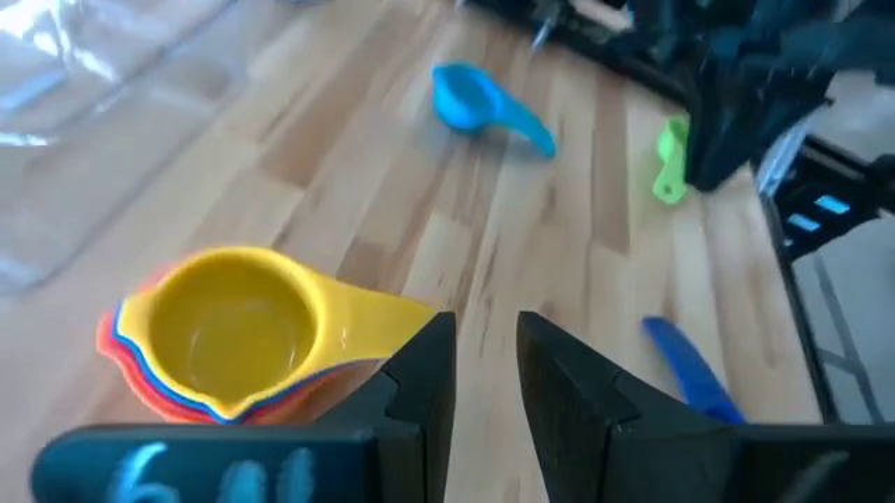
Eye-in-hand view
Query: With 7.6 cm more along my pointing direction, would I still be short of the yellow cup? Answer yes or no.
Result: Yes.
Query: With a tolerance of 5 cm, is the gripper pointed at the yellow cup? Answer yes or no.
Result: No.
